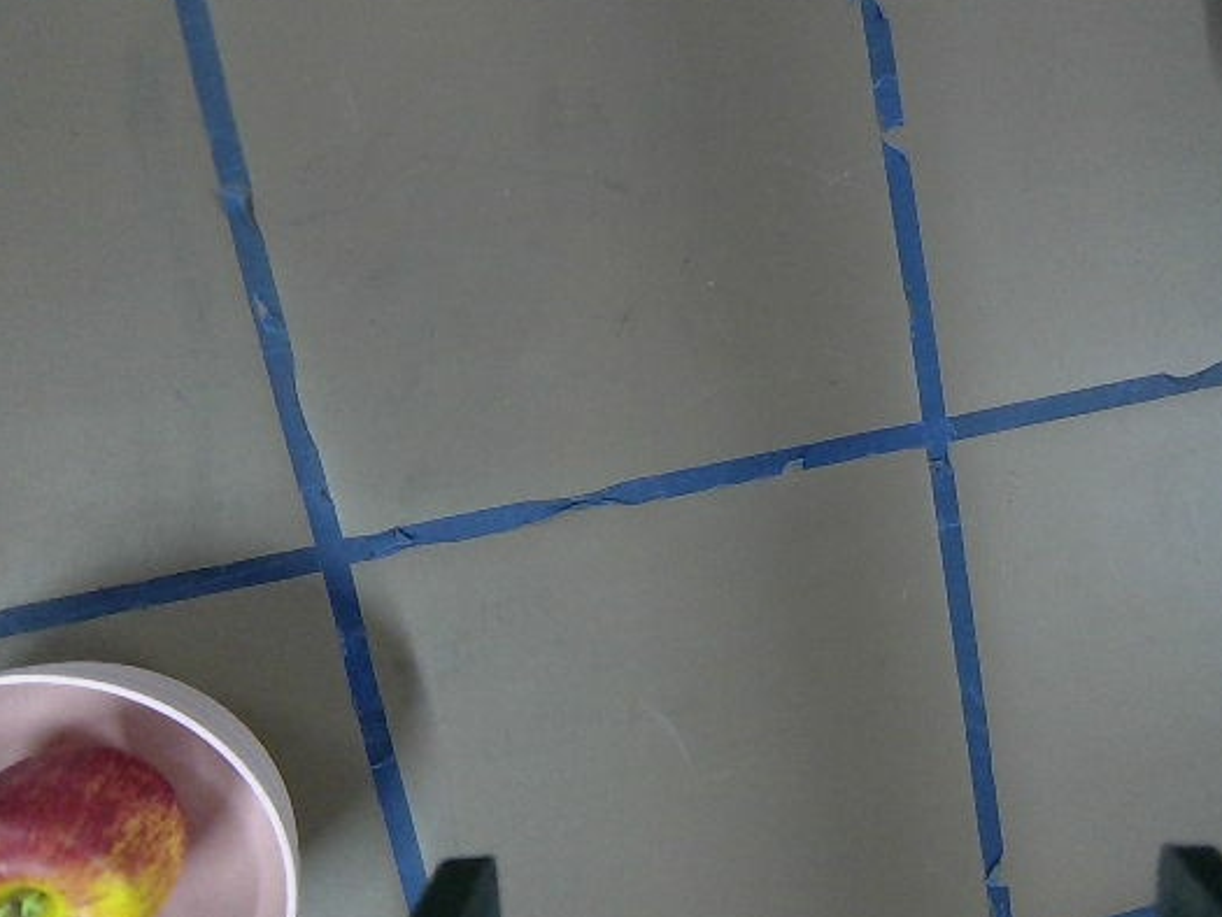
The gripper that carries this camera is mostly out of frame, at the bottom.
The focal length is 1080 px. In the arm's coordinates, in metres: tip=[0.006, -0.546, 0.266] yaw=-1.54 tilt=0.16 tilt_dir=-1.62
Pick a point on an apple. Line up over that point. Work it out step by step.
Apple: at (87, 818)
Spot straight below the gripper: (665, 567)
Offset right in the picture ≈ -0.191 m
Offset up in the picture ≈ -0.063 m
Picture right, in the arm's axes = (cos(yaw), sin(yaw)) = (cos(-1.54), sin(-1.54)) = (0.031, -1.000)
Picture up, in the arm's axes = (-sin(yaw), cos(yaw)) = (1.000, 0.031)
Move = offset right × picture right + offset up × picture up = -0.191 × (0.031, -1.000) + (-0.063) × (1.000, 0.031) = (-0.069, 0.189) m
New position = tip + move = (0.006, -0.546) + (-0.069, 0.189) = (-0.063, -0.357) m
Distance to move = √((-0.069)² + 0.189²) = 0.201 m
Lined up already (within 0.02 m)? 0.201 ≥ 0.02, so no
